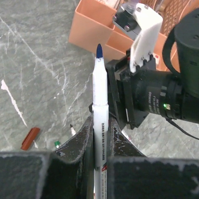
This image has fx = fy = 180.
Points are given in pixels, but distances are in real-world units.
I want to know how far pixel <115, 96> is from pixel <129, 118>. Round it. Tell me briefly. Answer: About 4 cm apart.
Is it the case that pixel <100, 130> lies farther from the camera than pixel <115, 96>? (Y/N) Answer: N
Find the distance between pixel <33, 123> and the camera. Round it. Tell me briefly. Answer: Roughly 33 cm.
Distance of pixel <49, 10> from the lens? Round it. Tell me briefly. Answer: Roughly 45 cm.
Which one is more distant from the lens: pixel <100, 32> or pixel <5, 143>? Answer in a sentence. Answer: Pixel <100, 32> is deeper.
